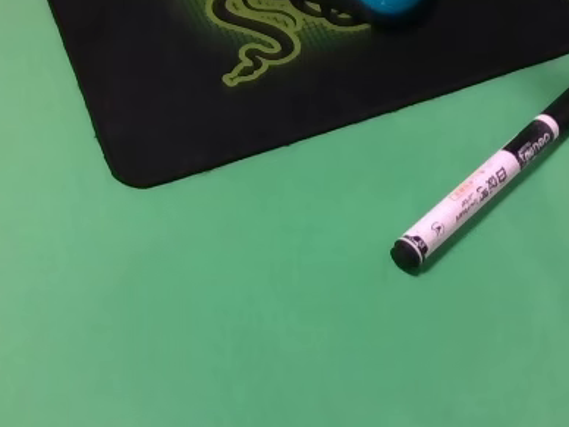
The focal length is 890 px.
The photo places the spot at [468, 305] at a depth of 40.4 cm.
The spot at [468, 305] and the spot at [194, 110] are 17.5 cm apart.
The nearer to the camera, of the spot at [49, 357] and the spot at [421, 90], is the spot at [49, 357].
